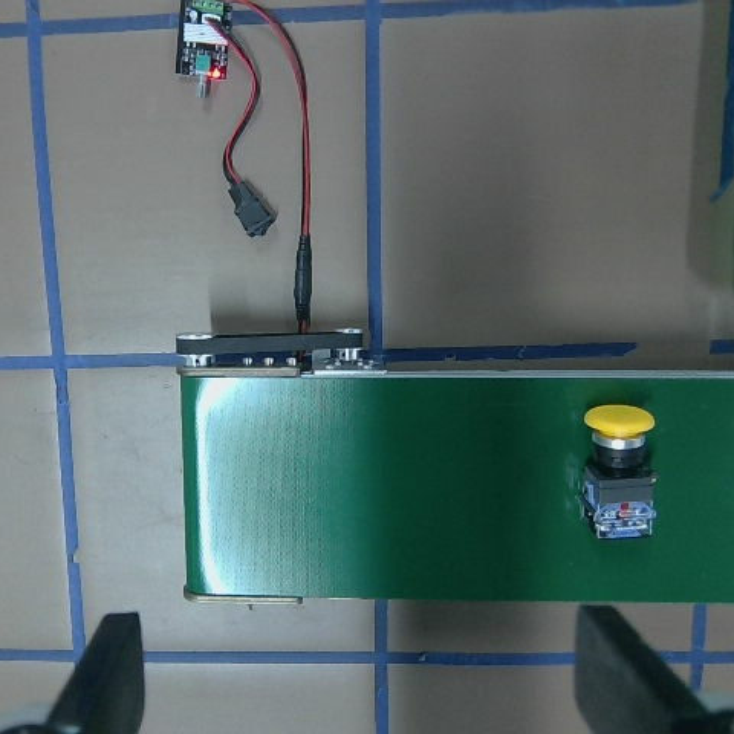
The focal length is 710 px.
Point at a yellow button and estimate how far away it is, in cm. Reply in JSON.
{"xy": [618, 421], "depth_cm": 43.3}
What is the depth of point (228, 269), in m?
0.520
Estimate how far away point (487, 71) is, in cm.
49.1
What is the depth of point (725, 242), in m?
0.496
